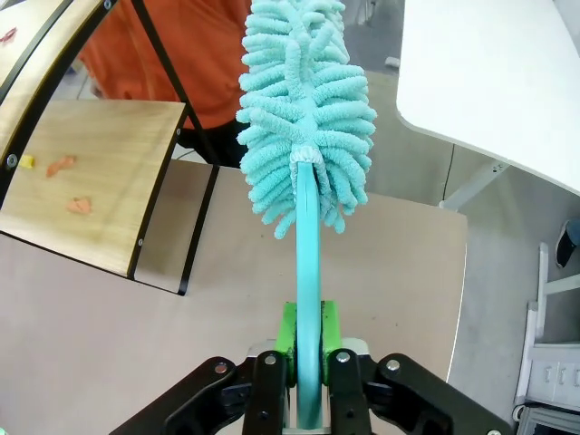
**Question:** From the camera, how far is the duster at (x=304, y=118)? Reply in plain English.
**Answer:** Measured from the camera, the duster at (x=304, y=118) is 13.1cm away.

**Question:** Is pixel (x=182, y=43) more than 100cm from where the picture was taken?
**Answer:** no

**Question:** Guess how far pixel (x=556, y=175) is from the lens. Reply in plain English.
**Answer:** The depth of pixel (x=556, y=175) is 48.3cm.

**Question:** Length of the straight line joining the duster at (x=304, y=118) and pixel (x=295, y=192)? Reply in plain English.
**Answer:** A straight line from the duster at (x=304, y=118) to pixel (x=295, y=192) would be 3.1cm long.

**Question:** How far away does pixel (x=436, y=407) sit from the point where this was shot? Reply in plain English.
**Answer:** The estimated depth of pixel (x=436, y=407) from the camera is 7.7cm.

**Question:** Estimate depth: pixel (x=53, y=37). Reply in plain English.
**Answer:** Pixel (x=53, y=37) sits 14.2cm from the camera.

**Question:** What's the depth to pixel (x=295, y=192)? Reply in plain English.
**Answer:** Seen from the camera, pixel (x=295, y=192) lies at a depth of 13.7cm.

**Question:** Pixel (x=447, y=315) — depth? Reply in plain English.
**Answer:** The distance between the lens and pixel (x=447, y=315) is 41.8cm.

